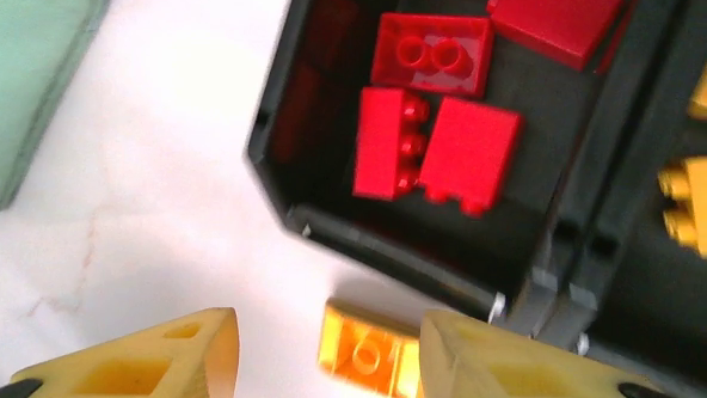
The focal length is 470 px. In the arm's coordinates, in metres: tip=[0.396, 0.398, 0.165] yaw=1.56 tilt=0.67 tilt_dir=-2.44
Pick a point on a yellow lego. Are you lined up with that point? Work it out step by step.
Yellow lego: pixel (370, 353)
Spot straight below the gripper: (466, 241)
Error right in the image ≈ -0.043 m
Error up in the image ≈ -0.056 m
Image right, in the arm's axes = (cos(yaw), sin(yaw)) = (cos(1.56), sin(1.56)) = (0.011, 1.000)
Image up, in the arm's axes = (-sin(yaw), cos(yaw)) = (-1.000, 0.011)
Move = error right × image right + error up × image up = -0.043 × (0.011, 1.000) + (-0.056) × (-1.000, 0.011) = (0.056, -0.044) m
Target = tip + move = (0.396, 0.398) + (0.056, -0.044) = (0.452, 0.354) m
Distance to move = √(0.056² + (-0.044)²) = 0.071 m
Lined up (within 0.02 m)? 0.071 ≥ 0.02, so no
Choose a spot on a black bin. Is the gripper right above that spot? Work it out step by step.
Black bin: pixel (301, 116)
Spot straight below the gripper: (466, 241)
Error right in the image ≈ -0.058 m
Error up in the image ≈ 0.055 m
Image right, in the arm's axes = (cos(yaw), sin(yaw)) = (cos(1.56), sin(1.56)) = (0.011, 1.000)
Image up, in the arm's axes = (-sin(yaw), cos(yaw)) = (-1.000, 0.011)
Move = error right × image right + error up × image up = -0.058 × (0.011, 1.000) + 0.055 × (-1.000, 0.011) = (-0.056, -0.057) m
Target = tip + move = (0.396, 0.398) + (-0.056, -0.057) = (0.340, 0.341) m
Distance to move = √((-0.056)² + (-0.057)²) = 0.080 m
Lined up (within 0.02 m)? 0.080 ≥ 0.02, so no
